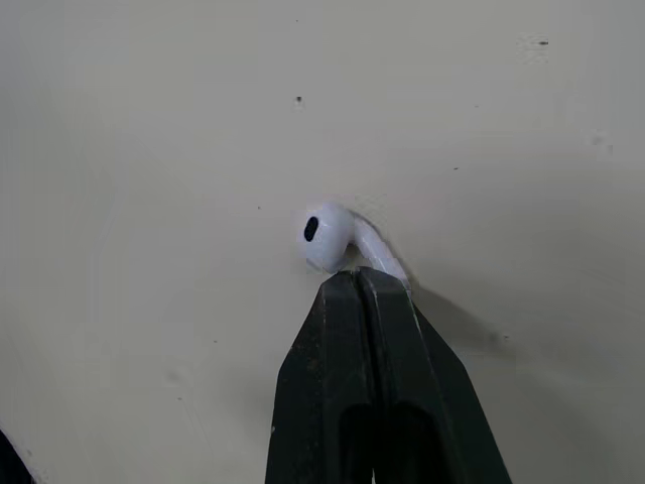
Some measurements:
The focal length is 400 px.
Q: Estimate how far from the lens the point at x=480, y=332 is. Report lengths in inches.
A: 3.7
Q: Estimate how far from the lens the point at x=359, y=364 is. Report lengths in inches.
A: 2.5
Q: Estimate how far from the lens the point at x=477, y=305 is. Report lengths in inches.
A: 3.7
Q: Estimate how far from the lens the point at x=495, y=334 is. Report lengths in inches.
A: 3.7
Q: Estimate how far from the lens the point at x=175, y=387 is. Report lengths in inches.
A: 5.3
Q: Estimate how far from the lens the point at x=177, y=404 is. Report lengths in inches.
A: 5.2
